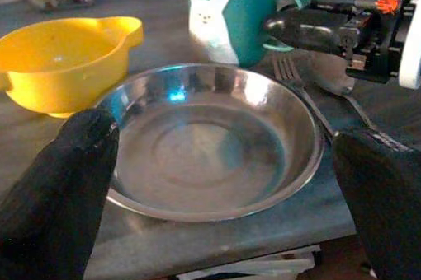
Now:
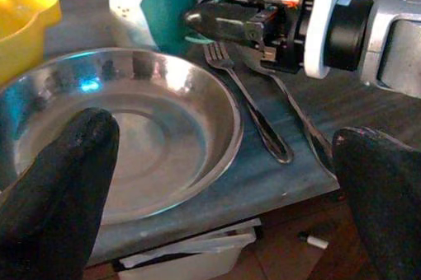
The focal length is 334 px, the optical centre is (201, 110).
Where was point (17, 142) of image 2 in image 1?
hidden
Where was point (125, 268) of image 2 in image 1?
out of view
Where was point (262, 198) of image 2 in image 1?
[342, 220]
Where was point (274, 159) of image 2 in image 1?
hidden
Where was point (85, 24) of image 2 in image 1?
[159, 44]
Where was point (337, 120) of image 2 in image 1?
[419, 143]
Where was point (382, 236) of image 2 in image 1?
on the gripper
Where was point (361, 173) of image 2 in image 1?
on the gripper
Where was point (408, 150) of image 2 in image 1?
on the gripper
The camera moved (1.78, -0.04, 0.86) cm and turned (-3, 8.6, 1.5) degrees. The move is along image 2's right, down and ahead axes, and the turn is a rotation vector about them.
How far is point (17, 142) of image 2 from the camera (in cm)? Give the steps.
Match in image 1: hidden, so can't triangulate
Estimated depth ≈ 20.6 cm
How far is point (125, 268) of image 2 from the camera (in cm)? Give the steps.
Match in image 1: out of view, so can't triangulate
Estimated depth ≈ 61.6 cm
